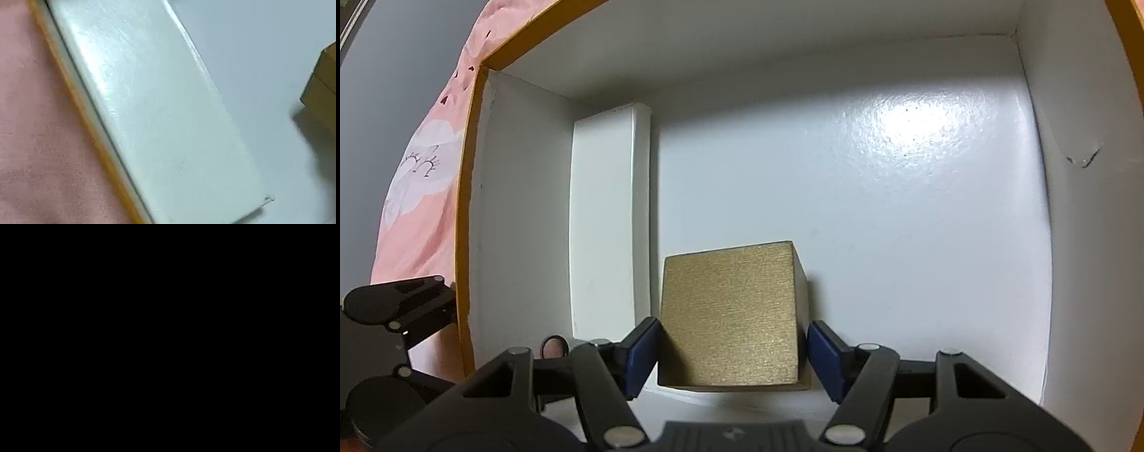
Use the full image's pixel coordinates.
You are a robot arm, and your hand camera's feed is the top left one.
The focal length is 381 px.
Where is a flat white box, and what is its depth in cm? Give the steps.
Pixel: (153, 104)
Endpoints: (104, 127), (209, 75)
Size in pixels = √((209 - 104)² + (127 - 75)²) = 117 px
Real size ≈ 5.9 cm
Distance = focal length · real size / size in pixels = 381 · 5.9 / 117 = 19.2 cm
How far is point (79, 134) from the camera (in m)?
0.16
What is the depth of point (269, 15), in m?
0.22
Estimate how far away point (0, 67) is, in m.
0.15
